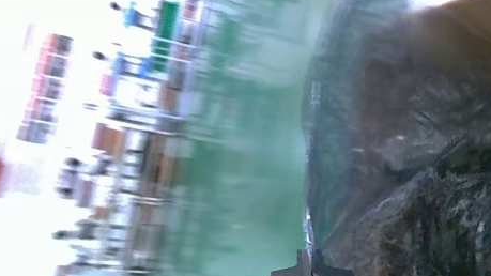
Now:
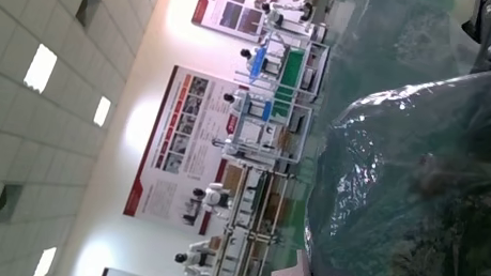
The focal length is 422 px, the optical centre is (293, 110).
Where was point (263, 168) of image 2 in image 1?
[146, 128]
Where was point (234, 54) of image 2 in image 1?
[101, 7]
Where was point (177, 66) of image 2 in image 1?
[32, 25]
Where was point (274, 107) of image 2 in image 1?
[151, 63]
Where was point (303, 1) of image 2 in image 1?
out of view
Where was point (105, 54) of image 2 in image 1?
out of view
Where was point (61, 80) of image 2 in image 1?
out of view
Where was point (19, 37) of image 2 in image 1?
out of view
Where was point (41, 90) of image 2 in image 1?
out of view
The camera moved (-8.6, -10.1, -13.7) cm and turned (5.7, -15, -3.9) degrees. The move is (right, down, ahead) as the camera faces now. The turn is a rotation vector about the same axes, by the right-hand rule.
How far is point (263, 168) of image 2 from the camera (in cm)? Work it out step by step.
Match in image 1: (146, 128)
Lens distortion: small
Without the rotation = (146, 128) rotated by (-5.7, 15, 3.9) degrees = (259, 163)
Disparity in y = 163 - 168 = -5 px, too small to triangulate
Estimated depth: about 644.4 cm
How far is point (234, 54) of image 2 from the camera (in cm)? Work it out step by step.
Match in image 1: (101, 7)
Lens distortion: small
Without the rotation = (101, 7) rotated by (-5.7, 15, 3.9) degrees = (230, 49)
Disparity in y = 49 - 54 = -5 px, too small to triangulate
Estimated depth: about 798.1 cm
